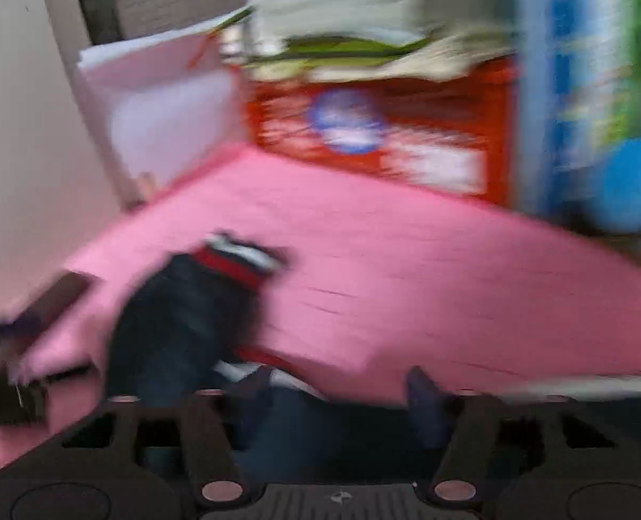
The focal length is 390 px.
(1) What's the range from the camera to point <389, 194>? Use a full sentence.
Solution: Point <389, 194> appears at a camera distance of 36.6 centimetres.
(2) Point <184, 494> closer than point <452, 328>?
Solution: Yes
(3) Estimate, in the real 3D scene, the distance from point <165, 214> to point <606, 127>. Use a full sentence.
Solution: The vector from point <165, 214> to point <606, 127> has a length of 43.9 centimetres.
(4) closer to camera: point <564, 294> or point <511, 488>? Use a full sentence.
Solution: Of point <564, 294> and point <511, 488>, the lower depth value goes to point <511, 488>.
(5) What's the length of the vector from point <511, 488> to point <564, 294>? Use a full sentence.
Solution: A straight line from point <511, 488> to point <564, 294> would be 22.8 centimetres long.
(6) Point <452, 328> to point <184, 494>, how far? Tell me briefly.
Solution: Straight-line distance, point <452, 328> to point <184, 494>: 20.9 centimetres.
(7) Is point <606, 127> less than 37 centimetres out from the lens?
Solution: Yes
(8) point <165, 214> further than 100 centimetres from cam
Solution: No
